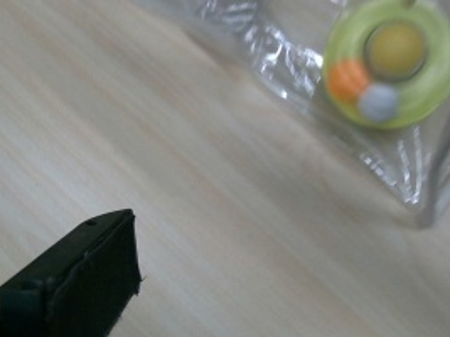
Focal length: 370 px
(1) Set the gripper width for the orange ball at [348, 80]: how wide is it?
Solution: 0.027 meters.
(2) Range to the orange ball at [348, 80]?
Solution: 0.229 meters.
